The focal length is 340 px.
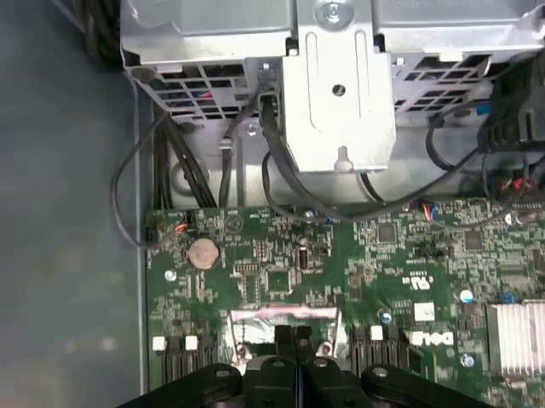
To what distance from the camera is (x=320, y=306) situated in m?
0.223

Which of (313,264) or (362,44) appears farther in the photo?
(313,264)

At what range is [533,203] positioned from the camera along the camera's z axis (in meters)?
0.225

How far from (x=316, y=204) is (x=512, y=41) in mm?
117

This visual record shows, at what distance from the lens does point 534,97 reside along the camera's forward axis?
0.154 metres

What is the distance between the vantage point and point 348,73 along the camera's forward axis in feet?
0.489

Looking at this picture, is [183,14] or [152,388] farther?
[152,388]

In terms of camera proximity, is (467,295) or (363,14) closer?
(363,14)

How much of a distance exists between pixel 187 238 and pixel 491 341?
0.210 meters

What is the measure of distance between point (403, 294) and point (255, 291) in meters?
0.099

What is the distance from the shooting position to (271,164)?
0.243m

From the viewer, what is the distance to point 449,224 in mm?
226

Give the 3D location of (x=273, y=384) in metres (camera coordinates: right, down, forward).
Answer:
(0.001, 0.048, 0.091)

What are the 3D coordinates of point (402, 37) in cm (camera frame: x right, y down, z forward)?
(6.0, -7.7, 15.2)

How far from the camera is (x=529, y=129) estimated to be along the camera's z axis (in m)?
0.154

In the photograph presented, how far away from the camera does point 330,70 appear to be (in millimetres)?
149

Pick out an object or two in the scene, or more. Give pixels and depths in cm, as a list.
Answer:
- small round battery (202, 253): 22.2 cm
- silver metal cage (341, 85): 14.9 cm

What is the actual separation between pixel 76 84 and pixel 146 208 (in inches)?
3.75
